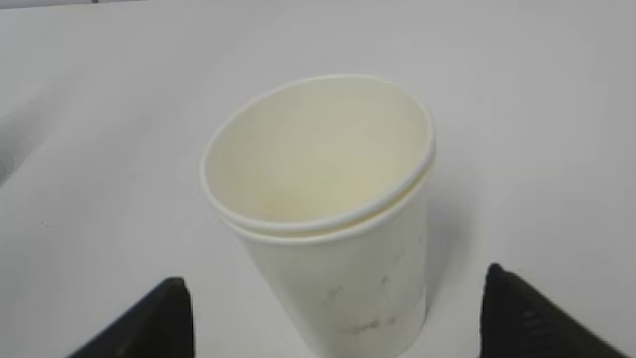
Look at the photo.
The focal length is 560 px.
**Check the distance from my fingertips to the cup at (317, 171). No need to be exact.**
3 inches

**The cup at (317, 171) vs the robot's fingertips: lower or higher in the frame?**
higher

